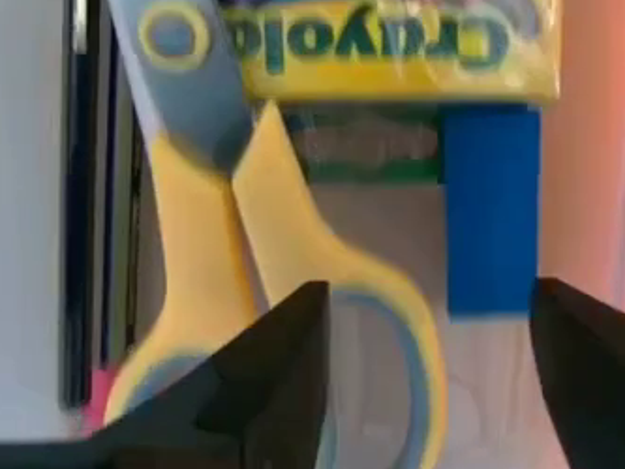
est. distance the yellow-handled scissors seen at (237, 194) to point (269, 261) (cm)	1.3
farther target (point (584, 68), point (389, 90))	point (584, 68)
